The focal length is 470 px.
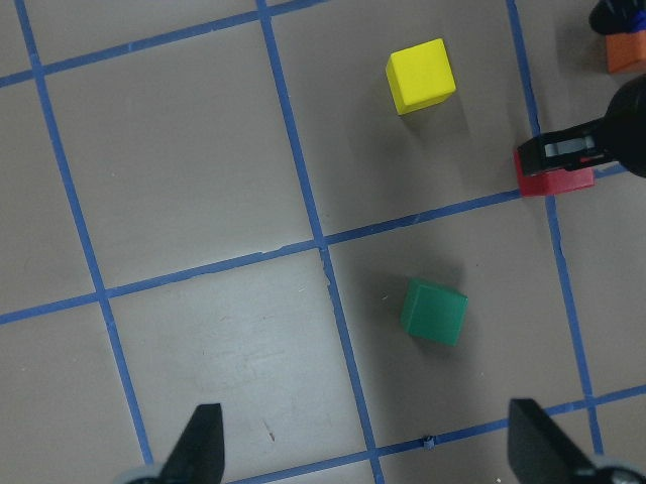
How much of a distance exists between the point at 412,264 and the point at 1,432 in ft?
1.61

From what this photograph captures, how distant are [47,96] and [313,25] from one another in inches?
10.81

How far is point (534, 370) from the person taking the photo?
0.51 m

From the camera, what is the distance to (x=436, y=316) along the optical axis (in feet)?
1.47

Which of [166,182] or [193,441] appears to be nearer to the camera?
[193,441]

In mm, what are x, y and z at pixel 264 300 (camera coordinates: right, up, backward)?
(-70, -64, -501)

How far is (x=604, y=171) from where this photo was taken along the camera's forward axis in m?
0.48

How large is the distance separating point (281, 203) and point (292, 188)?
1.9 centimetres

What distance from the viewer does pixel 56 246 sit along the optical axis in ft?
1.62

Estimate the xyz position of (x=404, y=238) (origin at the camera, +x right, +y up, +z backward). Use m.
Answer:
(0.076, 0.002, -0.492)

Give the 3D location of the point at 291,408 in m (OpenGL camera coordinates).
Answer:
(-0.044, -0.184, -0.515)

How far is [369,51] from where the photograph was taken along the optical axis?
0.47 m

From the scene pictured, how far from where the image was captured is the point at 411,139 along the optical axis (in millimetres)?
478

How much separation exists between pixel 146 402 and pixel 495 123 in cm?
47.2

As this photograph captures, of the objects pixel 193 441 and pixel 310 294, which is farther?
pixel 310 294

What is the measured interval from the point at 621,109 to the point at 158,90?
40.3cm

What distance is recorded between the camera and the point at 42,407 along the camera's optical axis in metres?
0.52

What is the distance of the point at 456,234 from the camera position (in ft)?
1.61

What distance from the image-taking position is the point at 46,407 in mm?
518

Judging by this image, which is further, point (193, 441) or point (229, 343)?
point (229, 343)

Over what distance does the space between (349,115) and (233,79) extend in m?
0.12
